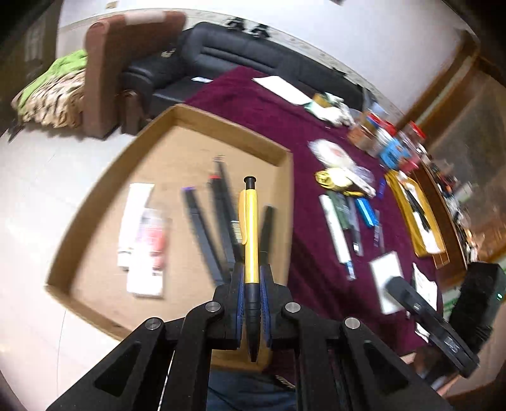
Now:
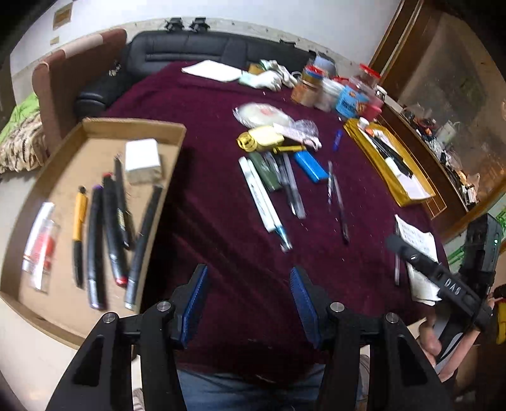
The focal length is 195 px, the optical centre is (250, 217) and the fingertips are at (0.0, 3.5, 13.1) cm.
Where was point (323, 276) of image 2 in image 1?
[368, 305]
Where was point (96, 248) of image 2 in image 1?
[214, 255]
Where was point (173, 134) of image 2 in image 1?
[276, 154]
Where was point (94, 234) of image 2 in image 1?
[209, 240]
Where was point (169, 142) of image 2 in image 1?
[268, 159]
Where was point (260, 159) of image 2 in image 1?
[335, 199]
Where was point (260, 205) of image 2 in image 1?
[336, 240]
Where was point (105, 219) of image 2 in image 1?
[220, 226]
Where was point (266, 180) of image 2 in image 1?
[340, 219]
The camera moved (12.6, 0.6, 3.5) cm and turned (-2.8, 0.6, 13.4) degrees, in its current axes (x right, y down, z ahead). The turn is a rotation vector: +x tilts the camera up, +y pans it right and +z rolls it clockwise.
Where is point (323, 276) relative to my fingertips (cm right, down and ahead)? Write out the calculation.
Same point in image 1: (368, 305)
Lens distortion: too large to triangulate
Estimated depth ≈ 22.8 cm
Right of the camera ≈ 9.4 cm
Down from the camera ≈ 7.5 cm
Offset = (right, down, depth) - fingertips = (9.4, 7.5, 22.8) - (0.0, 3.5, 13.1) = (9.4, 4.0, 9.7) cm
If I closed now, would that point be between the fingertips? no
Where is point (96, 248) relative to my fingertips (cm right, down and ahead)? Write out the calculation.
Same point in image 1: (214, 255)
Lens distortion: too large to triangulate
Estimated depth ≈ 15.1 cm
Right of the camera ≈ -15.8 cm
Down from the camera ≈ 3.2 cm
Offset = (right, down, depth) - fingertips = (-15.8, 3.2, 15.1) - (0.0, 3.5, 13.1) = (-15.8, -0.3, 2.0) cm
If I closed now, would that point be between the fingertips? no
